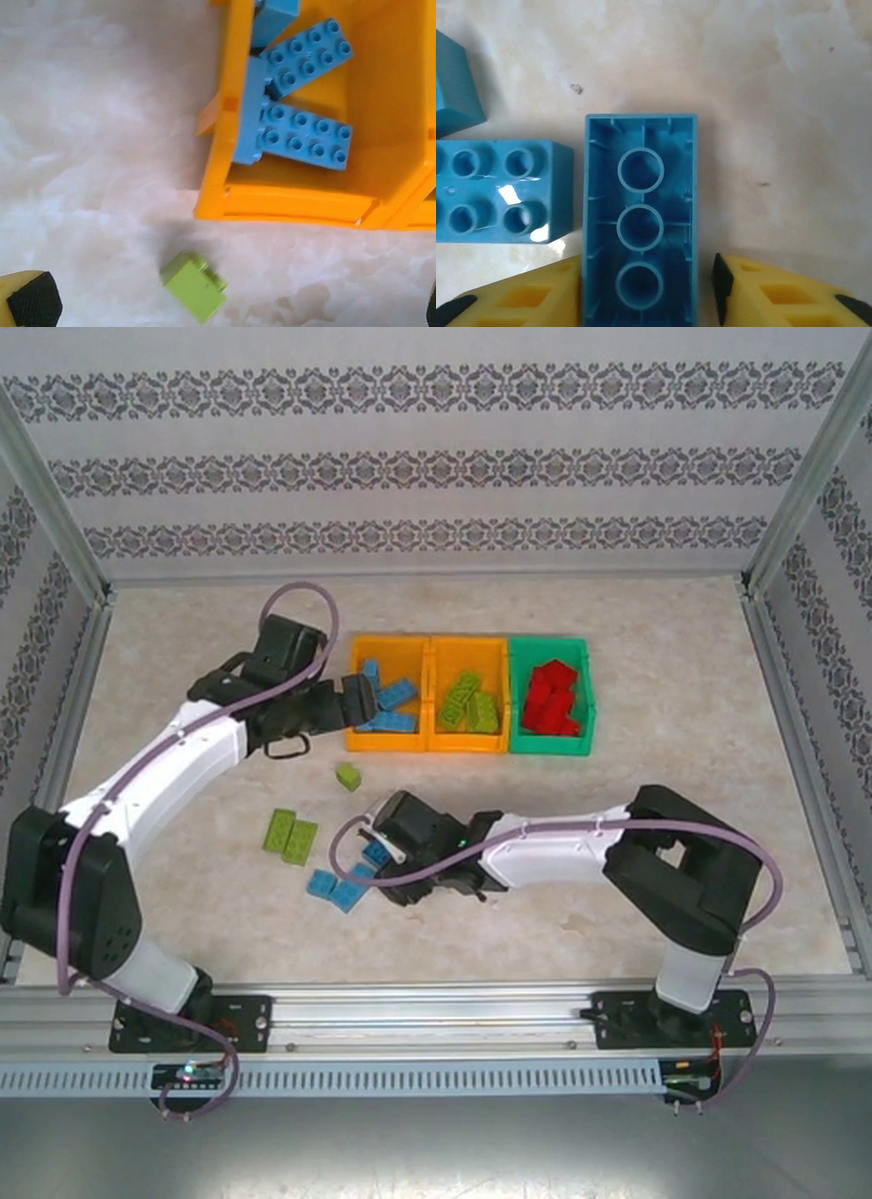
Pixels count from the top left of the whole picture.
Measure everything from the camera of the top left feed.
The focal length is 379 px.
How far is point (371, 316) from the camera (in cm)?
27.0
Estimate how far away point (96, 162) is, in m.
0.227
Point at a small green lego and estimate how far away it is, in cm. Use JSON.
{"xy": [194, 285], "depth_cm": 20.5}
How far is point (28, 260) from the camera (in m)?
0.211
